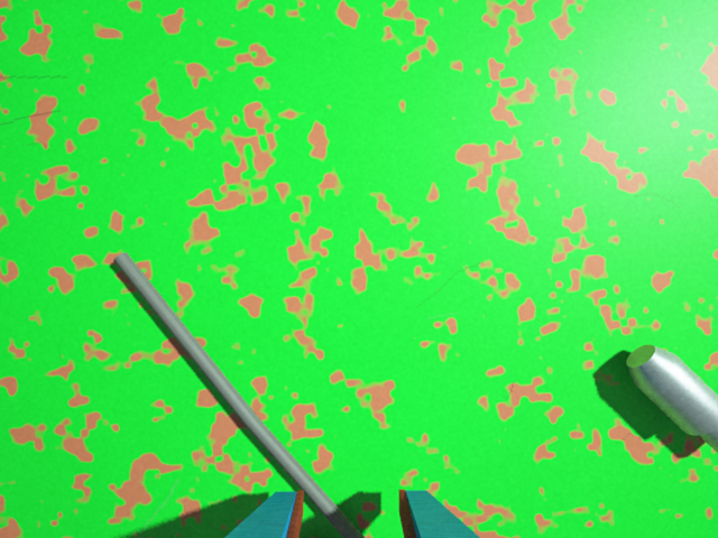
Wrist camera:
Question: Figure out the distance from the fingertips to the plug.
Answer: Roughly 4.3 inches

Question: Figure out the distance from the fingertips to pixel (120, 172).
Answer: Roughly 5.4 inches

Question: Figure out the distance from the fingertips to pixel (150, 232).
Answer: Roughly 4.5 inches

